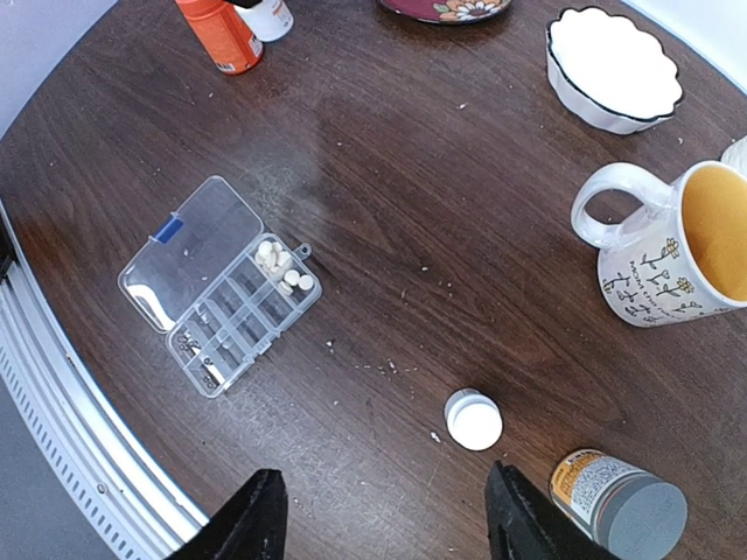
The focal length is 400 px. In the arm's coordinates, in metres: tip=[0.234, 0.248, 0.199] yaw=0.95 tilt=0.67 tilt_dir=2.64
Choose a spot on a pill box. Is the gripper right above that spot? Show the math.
Pill box: at (195, 282)
Going straight down, the gripper lands at: (410, 416)
Gap right in the image ≈ -0.177 m
Gap up in the image ≈ 0.105 m
Image right, in the arm's axes = (cos(yaw), sin(yaw)) = (cos(0.95), sin(0.95)) = (0.582, 0.813)
Image up, in the arm's axes = (-sin(yaw), cos(yaw)) = (-0.813, 0.582)
Move = gap right × image right + gap up × image up = -0.177 × (0.582, 0.813) + 0.105 × (-0.813, 0.582) = (-0.188, -0.083) m
New position = tip + move = (0.234, 0.248) + (-0.188, -0.083) = (0.046, 0.165) m
Length of the move = √((-0.188)² + (-0.083)²) = 0.206 m
Lined up (within 0.02 m)? 0.206 ≥ 0.02, so no
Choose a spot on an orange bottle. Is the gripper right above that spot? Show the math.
Orange bottle: at (231, 46)
Going straight down, the gripper lands at: (410, 416)
Gap right in the image ≈ -0.152 m
Gap up in the image ≈ 0.324 m
Image right, in the arm's axes = (cos(yaw), sin(yaw)) = (cos(0.95), sin(0.95)) = (0.582, 0.813)
Image up, in the arm's axes = (-sin(yaw), cos(yaw)) = (-0.813, 0.582)
Move = gap right × image right + gap up × image up = -0.152 × (0.582, 0.813) + 0.324 × (-0.813, 0.582) = (-0.352, 0.065) m
New position = tip + move = (0.234, 0.248) + (-0.352, 0.065) = (-0.118, 0.313) m
Length of the move = √((-0.352)² + 0.065²) = 0.358 m
Lined up (within 0.02 m)? 0.358 ≥ 0.02, so no
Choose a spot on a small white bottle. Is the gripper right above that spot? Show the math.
Small white bottle: at (269, 18)
Going straight down, the gripper lands at: (410, 416)
Gap right in the image ≈ -0.087 m
Gap up in the image ≈ 0.277 m
Image right, in the arm's axes = (cos(yaw), sin(yaw)) = (cos(0.95), sin(0.95)) = (0.582, 0.813)
Image up, in the arm's axes = (-sin(yaw), cos(yaw)) = (-0.813, 0.582)
Move = gap right × image right + gap up × image up = -0.087 × (0.582, 0.813) + 0.277 × (-0.813, 0.582) = (-0.276, 0.090) m
New position = tip + move = (0.234, 0.248) + (-0.276, 0.090) = (-0.042, 0.338) m
Length of the move = √((-0.276)² + 0.090²) = 0.290 m
Lined up (within 0.02 m)? 0.290 ≥ 0.02, so no
